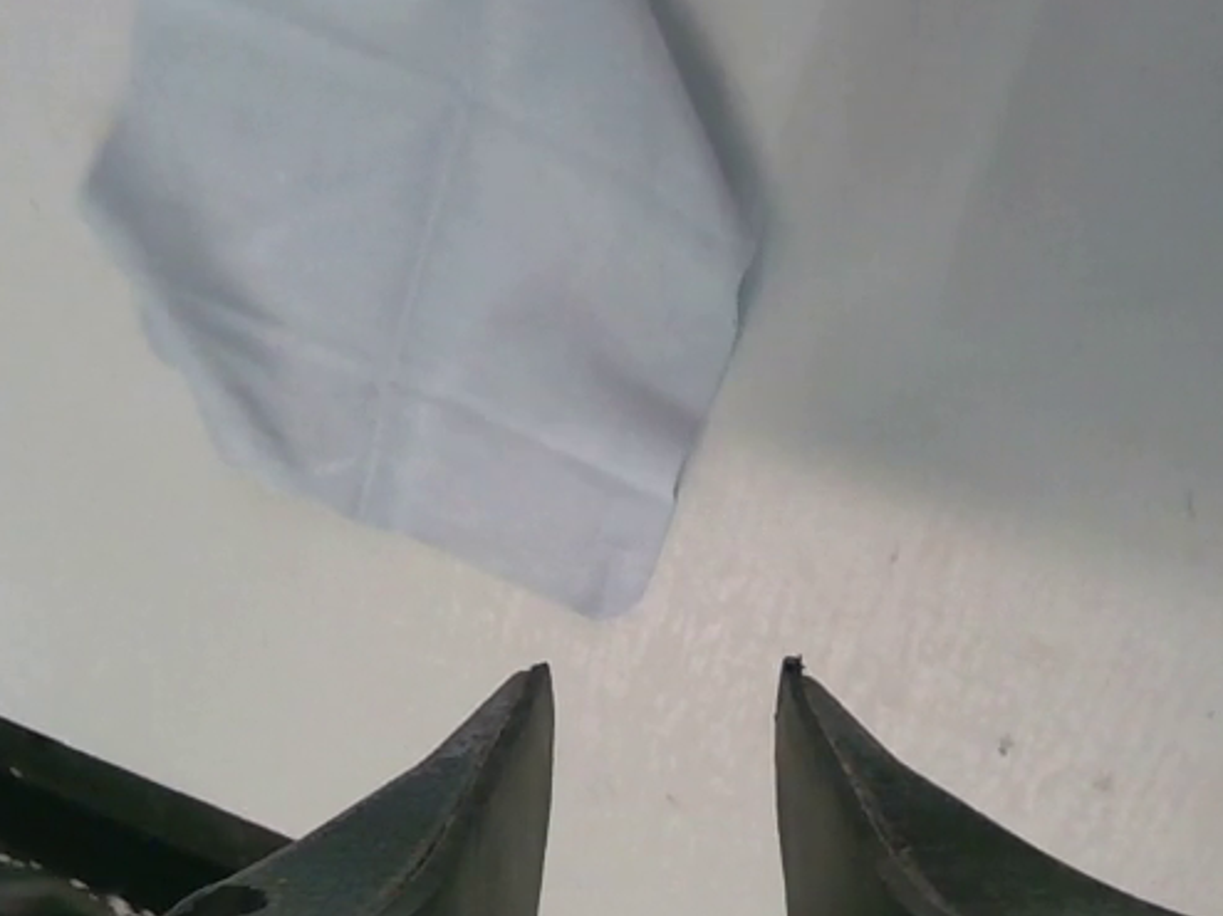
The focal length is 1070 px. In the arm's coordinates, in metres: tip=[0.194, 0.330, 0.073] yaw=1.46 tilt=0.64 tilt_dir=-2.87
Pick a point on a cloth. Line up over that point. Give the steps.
Cloth: pixel (412, 209)
Where the gripper would land: (751, 571)
Gap right in the picture ≈ -0.067 m
Gap up in the picture ≈ 0.067 m
Picture right, in the arm's axes = (cos(yaw), sin(yaw)) = (cos(1.46), sin(1.46)) = (0.111, 0.994)
Picture up, in the arm's axes = (-sin(yaw), cos(yaw)) = (-0.994, 0.111)
Move = gap right × picture right + gap up × picture up = -0.067 × (0.111, 0.994) + 0.067 × (-0.994, 0.111) = (-0.074, -0.059) m
New position = tip + move = (0.194, 0.330) + (-0.074, -0.059) = (0.120, 0.271) m
Length of the move = √((-0.074)² + (-0.059)²) = 0.095 m
Lined up before the move (within 0.02 m)? 0.095 ≥ 0.02, so no
